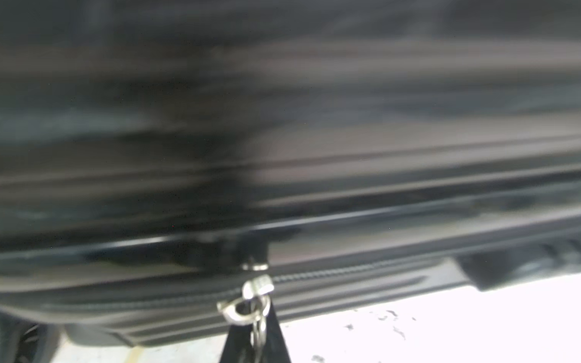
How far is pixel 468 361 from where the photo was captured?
0.183m

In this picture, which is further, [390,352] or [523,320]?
[523,320]

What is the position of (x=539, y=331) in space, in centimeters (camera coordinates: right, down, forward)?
(16.4, 9.2, 20.5)

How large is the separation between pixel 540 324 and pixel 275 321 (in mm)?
220

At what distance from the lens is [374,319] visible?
0.186 metres

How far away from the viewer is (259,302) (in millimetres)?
84

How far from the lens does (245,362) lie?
0.067 metres

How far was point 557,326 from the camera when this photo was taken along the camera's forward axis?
8.25 inches

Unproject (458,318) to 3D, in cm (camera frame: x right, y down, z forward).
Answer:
(11.1, 8.5, 19.8)

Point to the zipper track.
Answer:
(327,273)

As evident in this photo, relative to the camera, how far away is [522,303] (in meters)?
0.215

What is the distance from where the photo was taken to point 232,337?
7.3 cm

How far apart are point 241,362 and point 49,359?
0.488 feet

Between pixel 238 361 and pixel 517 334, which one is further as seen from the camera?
pixel 517 334

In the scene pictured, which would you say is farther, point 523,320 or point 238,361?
point 523,320

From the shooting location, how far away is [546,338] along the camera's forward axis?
0.665 ft

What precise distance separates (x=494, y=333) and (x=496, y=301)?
2.4 centimetres

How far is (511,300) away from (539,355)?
31 mm
